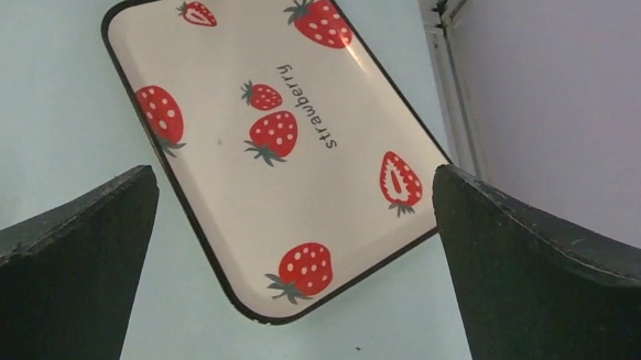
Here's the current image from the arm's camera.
Prompt: How far ahead, along the approach direction, is the tray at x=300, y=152 from the gripper fingers? A rough figure will do.
Response: approximately 19 cm

